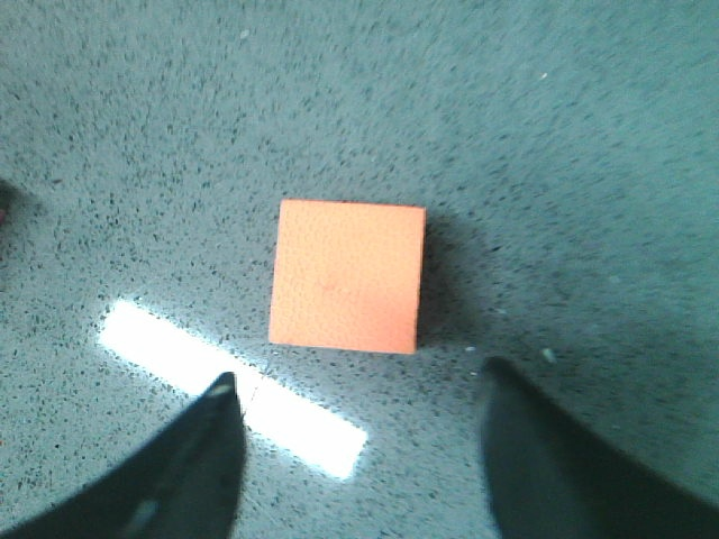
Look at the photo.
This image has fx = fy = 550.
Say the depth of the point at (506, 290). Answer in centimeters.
I'd estimate 25.5 centimeters.
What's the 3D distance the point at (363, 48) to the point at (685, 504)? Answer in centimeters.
The distance is about 25.1 centimeters.
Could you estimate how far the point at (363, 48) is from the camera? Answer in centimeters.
27.4 centimeters, roughly.
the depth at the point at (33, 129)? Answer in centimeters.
It's about 28.4 centimeters away.
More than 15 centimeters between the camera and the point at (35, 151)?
yes
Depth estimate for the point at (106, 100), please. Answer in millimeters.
282 millimeters from the camera.
